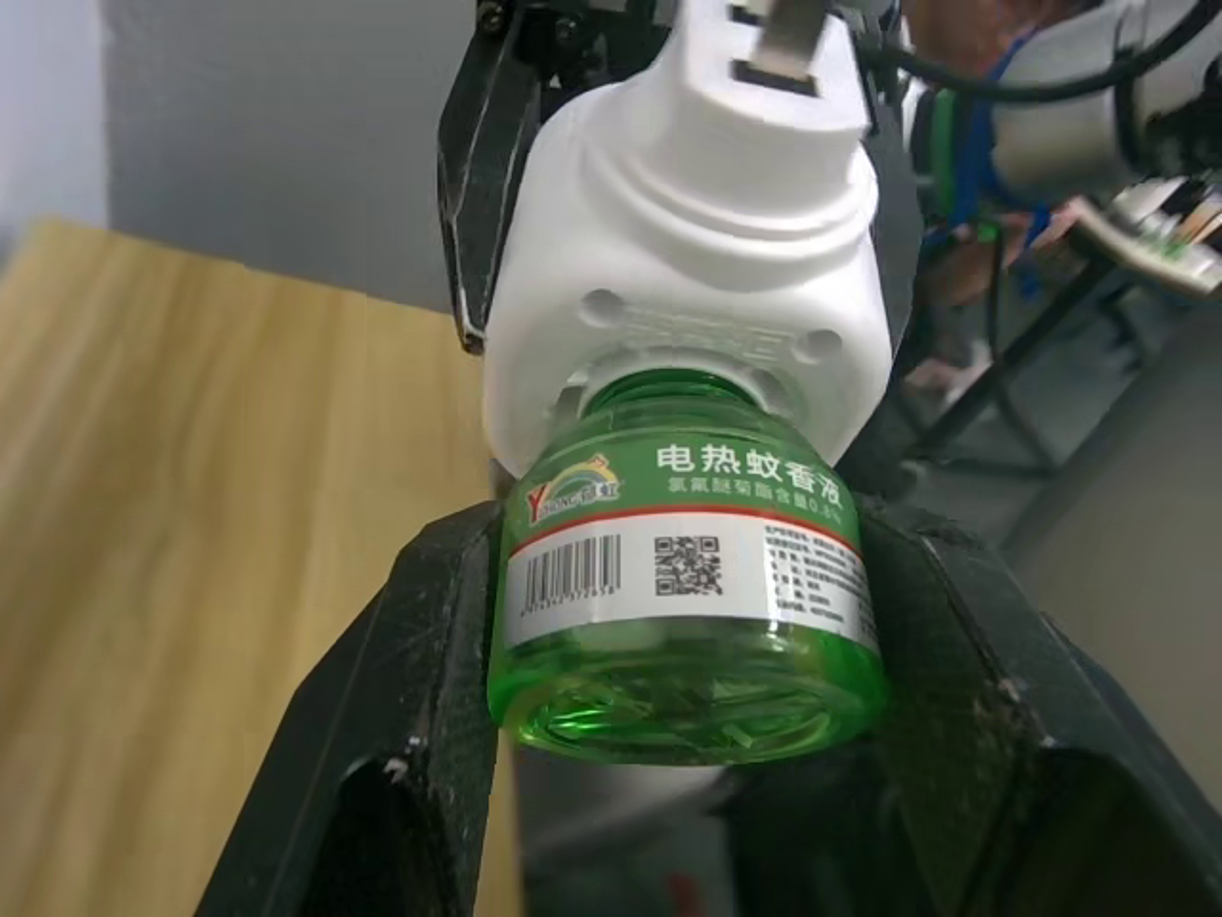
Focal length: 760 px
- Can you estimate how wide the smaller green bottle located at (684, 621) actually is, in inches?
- Roughly 1.5 inches
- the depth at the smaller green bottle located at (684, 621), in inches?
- Roughly 2.5 inches
